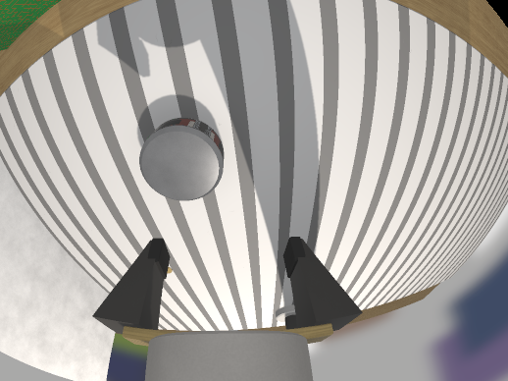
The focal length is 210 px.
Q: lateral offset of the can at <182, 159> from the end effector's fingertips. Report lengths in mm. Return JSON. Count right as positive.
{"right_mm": -40}

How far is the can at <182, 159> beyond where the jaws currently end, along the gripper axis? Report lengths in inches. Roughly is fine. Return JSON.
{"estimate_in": 4}

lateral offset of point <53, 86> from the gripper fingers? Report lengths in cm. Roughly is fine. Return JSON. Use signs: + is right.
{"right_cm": -20}

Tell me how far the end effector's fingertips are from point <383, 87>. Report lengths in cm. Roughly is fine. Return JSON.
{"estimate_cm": 24}

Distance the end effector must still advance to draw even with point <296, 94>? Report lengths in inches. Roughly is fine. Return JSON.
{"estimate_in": 5}

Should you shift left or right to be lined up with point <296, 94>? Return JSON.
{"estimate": "right"}

